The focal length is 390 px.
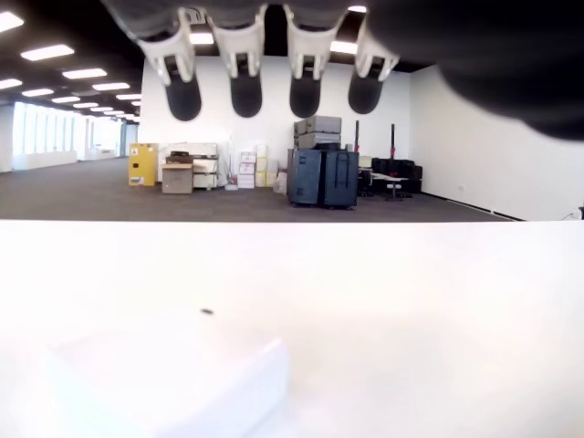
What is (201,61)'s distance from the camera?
217.31 inches

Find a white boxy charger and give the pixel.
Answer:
[174,373]

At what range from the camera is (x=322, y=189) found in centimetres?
487.9

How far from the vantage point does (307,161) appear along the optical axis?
15.581ft
